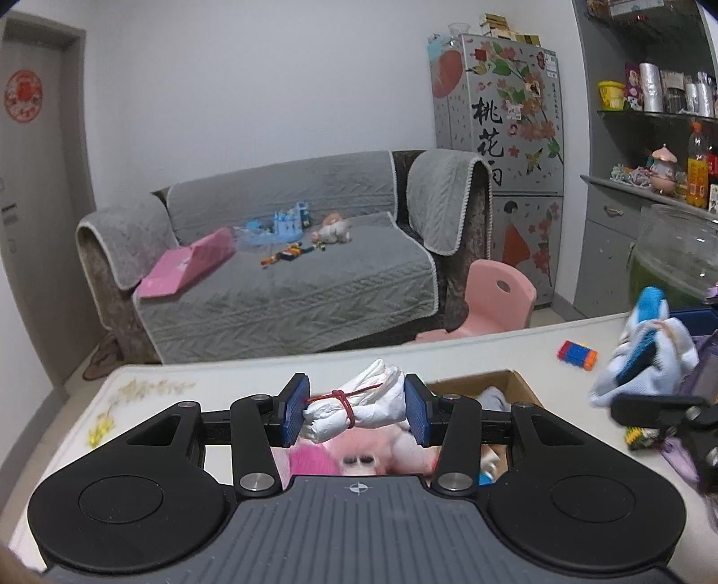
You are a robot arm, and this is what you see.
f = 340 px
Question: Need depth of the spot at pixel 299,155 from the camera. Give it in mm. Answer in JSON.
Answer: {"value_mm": 1534}

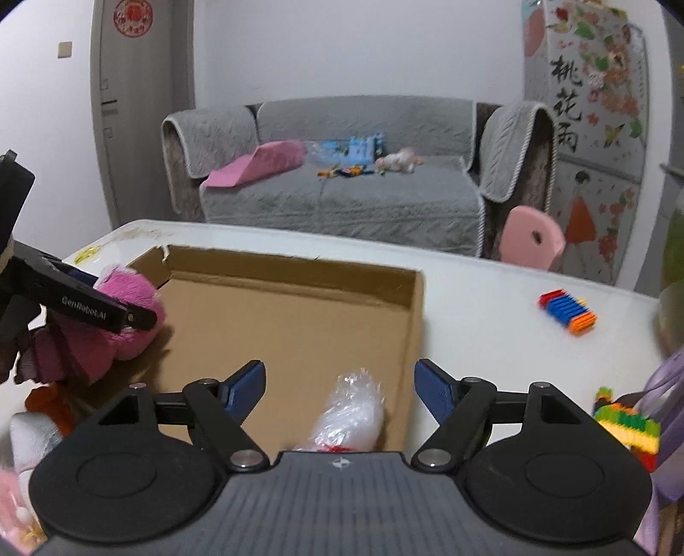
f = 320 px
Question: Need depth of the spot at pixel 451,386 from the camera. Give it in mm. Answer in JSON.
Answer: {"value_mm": 99}

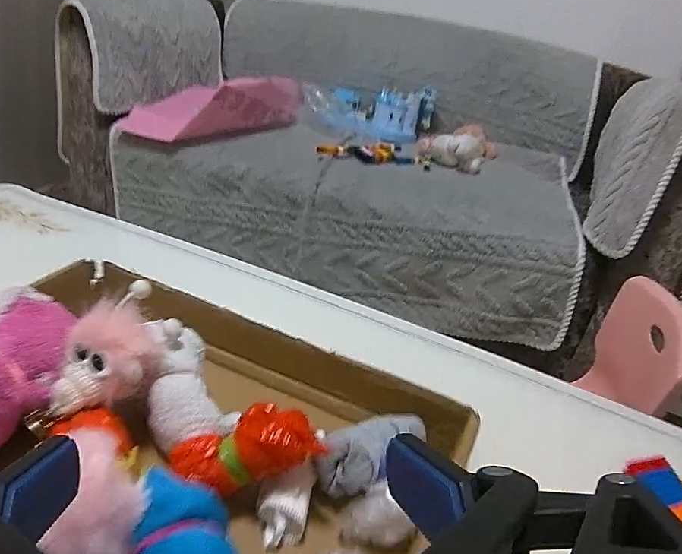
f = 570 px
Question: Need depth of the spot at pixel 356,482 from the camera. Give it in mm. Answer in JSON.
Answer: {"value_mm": 290}

